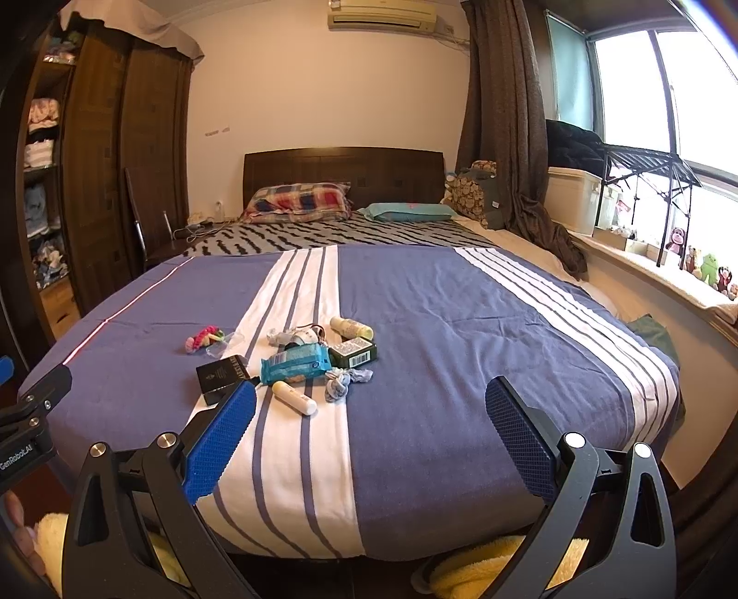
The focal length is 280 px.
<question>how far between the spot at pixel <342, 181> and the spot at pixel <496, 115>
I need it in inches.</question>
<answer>45.4 inches</answer>
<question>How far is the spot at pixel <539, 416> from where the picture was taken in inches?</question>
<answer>3.0 inches</answer>
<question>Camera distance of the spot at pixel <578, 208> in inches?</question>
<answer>40.6 inches</answer>
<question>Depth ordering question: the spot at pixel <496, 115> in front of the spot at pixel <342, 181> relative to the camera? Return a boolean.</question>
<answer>true</answer>
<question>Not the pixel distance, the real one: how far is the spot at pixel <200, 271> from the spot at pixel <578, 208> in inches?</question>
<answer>63.4 inches</answer>
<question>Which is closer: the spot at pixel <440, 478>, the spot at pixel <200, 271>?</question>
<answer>the spot at pixel <440, 478></answer>
